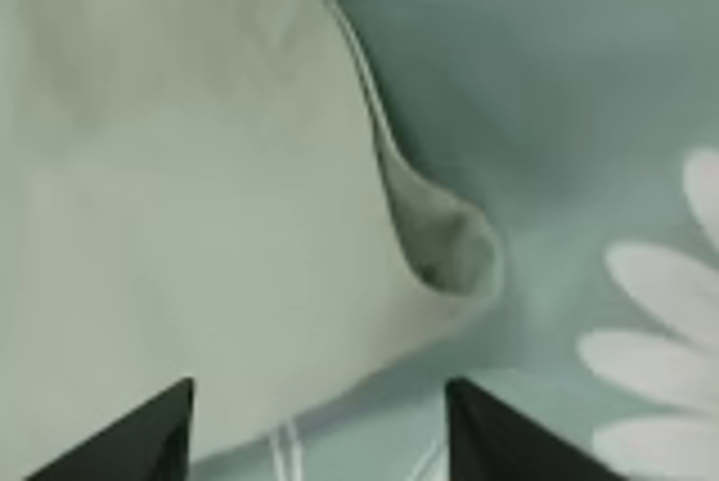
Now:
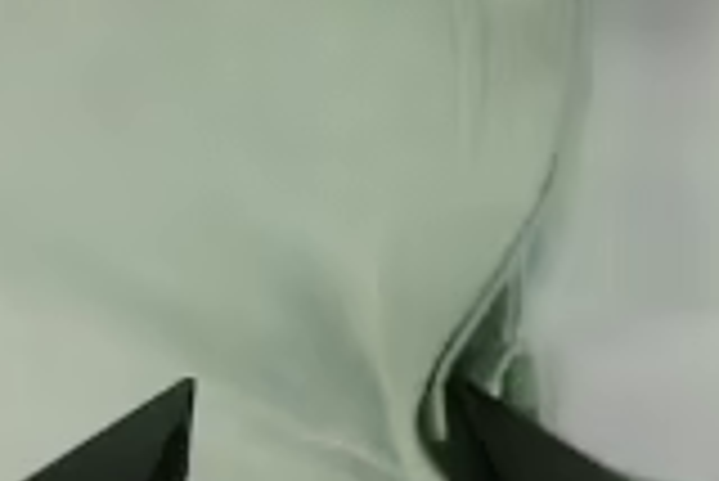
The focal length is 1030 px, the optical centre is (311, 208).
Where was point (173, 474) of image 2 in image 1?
on the gripper
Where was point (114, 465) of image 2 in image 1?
on the gripper
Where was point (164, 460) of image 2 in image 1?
on the gripper
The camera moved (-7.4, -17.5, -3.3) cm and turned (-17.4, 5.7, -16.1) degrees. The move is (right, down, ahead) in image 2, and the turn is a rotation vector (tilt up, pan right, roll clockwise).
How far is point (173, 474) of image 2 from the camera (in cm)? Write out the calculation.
In image 1: it moves with the camera, so can't triangulate
Depth by eye ≈ 17.3 cm
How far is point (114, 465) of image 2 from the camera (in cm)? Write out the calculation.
In image 1: it moves with the camera, so can't triangulate
Depth by eye ≈ 15.1 cm
